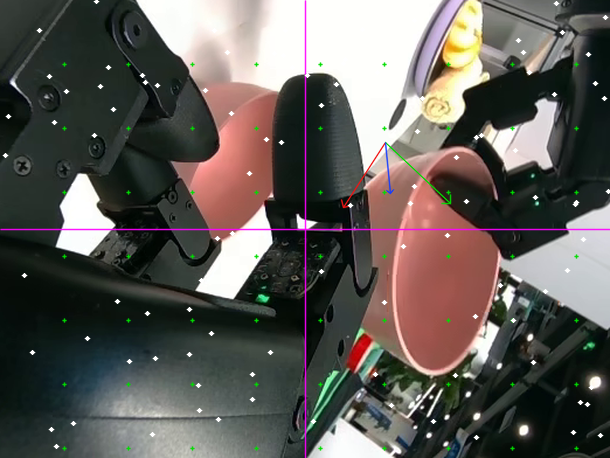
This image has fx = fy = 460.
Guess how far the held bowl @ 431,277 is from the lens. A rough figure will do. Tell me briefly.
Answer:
About 0.33 m from the camera.
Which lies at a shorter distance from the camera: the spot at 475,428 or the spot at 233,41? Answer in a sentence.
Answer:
That's the spot at 233,41.
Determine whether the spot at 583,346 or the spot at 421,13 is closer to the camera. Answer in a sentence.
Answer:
The nearer one is the spot at 421,13.
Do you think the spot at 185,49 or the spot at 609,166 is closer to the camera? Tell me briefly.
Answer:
Going with the spot at 609,166.
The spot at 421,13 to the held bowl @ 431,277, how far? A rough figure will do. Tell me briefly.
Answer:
Best guess: 0.47 m.
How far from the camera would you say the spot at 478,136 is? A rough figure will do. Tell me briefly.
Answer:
Looks like 0.29 m.
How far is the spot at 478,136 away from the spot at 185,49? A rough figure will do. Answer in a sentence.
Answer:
It comes to 0.20 m.
